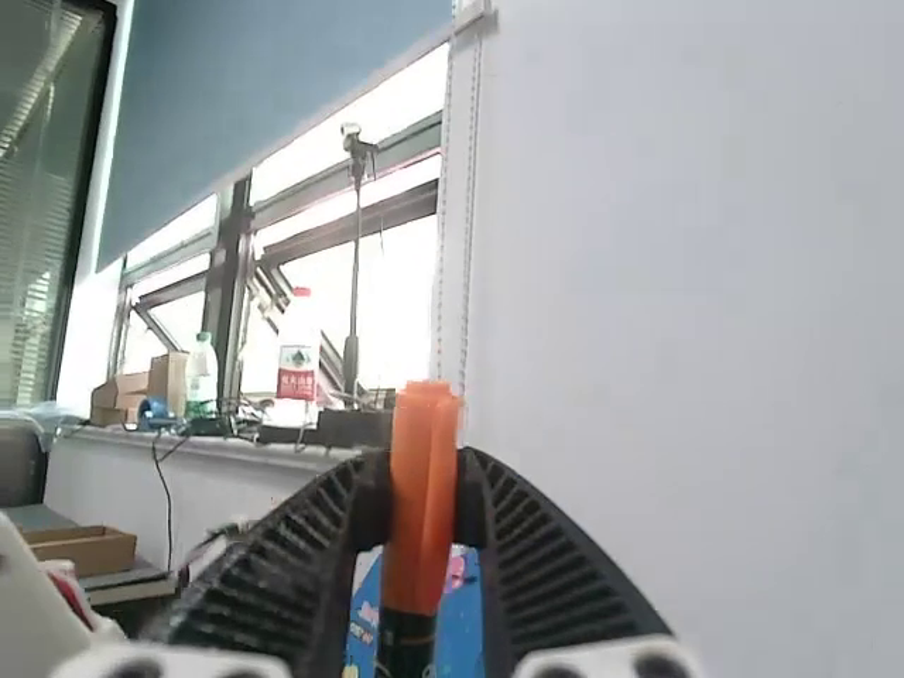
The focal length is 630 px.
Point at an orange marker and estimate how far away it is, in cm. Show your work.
Position in the image: (425, 424)
Edge pixels: (392, 528), (451, 532)
Size in pixels = √((451 - 392)² + (532 - 528)²) = 59 px
Physical size ≈ 1.1 cm
Depth = focal length × physical size / size in pixels = 630 × 1.1 / 59 = 11.7 cm
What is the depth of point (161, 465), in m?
1.30
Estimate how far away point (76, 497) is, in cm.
170.6
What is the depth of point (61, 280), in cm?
239.4
